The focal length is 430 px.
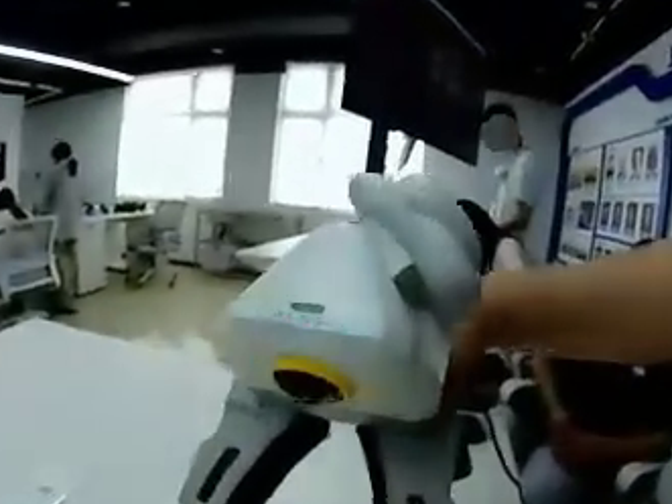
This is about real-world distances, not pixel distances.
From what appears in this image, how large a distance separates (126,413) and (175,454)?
0.474 feet

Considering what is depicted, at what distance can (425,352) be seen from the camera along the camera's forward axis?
12.4cm

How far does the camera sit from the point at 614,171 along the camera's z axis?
2.79m

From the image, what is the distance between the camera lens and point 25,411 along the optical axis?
544mm

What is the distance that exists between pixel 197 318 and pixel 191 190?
224.8 centimetres

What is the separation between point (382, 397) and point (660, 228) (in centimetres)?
269.1

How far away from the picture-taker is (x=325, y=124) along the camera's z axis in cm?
489.7

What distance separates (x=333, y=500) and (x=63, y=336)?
0.79 m

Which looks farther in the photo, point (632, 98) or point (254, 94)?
point (254, 94)

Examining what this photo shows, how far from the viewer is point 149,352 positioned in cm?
85.7

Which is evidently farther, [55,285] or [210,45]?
[210,45]

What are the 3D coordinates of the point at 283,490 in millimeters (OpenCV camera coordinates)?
(-65, 300, 481)

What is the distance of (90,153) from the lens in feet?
17.33

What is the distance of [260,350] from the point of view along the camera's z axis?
11.8 centimetres

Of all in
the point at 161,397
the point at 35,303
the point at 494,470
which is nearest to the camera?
the point at 494,470

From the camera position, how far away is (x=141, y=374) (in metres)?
0.75

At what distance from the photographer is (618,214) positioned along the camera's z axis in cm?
265.3

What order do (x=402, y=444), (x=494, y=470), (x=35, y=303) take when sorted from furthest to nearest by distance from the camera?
(x=35, y=303), (x=494, y=470), (x=402, y=444)

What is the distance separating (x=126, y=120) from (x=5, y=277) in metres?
3.54

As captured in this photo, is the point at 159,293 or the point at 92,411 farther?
the point at 159,293

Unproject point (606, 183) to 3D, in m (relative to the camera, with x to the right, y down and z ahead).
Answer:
(2.143, -0.643, 2.932)

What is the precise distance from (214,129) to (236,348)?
537.6 centimetres

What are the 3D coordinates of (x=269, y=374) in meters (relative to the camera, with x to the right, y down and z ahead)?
(-0.020, 0.037, 0.127)
